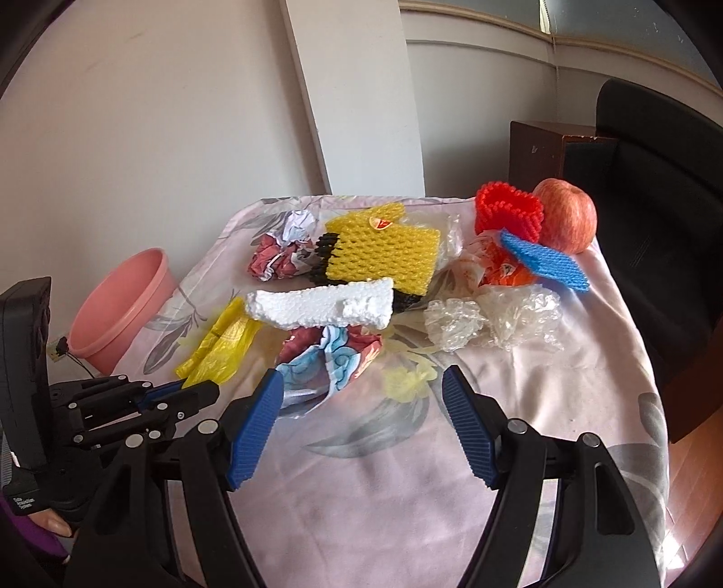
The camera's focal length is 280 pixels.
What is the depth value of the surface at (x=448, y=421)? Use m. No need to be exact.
0.15 m.
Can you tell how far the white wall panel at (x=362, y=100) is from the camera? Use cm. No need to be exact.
54 cm.
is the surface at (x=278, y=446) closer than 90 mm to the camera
Nope.
